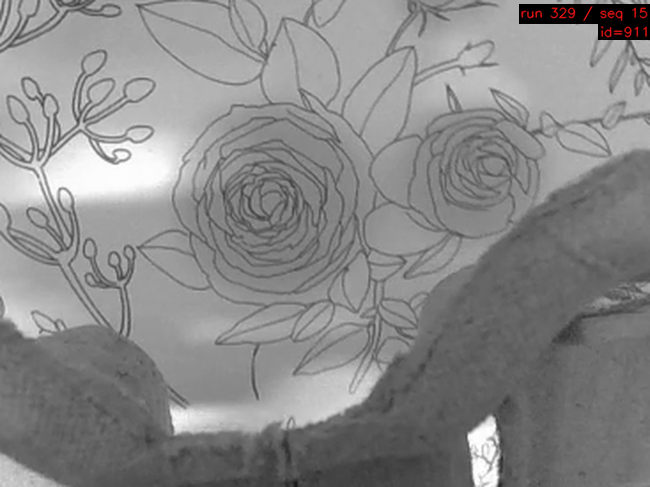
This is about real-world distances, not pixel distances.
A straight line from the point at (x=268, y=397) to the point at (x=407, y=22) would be 0.081 m long.
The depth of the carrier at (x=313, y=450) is 0.065 m.
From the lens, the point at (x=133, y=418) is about 0.066 m away.
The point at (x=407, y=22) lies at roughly 0.136 m from the camera.
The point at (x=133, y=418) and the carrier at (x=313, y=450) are 0.018 m apart.
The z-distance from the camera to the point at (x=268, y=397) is 0.145 m.
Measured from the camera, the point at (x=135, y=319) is 0.141 m away.
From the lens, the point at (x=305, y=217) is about 0.140 m away.
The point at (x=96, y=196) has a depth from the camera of 0.137 m.
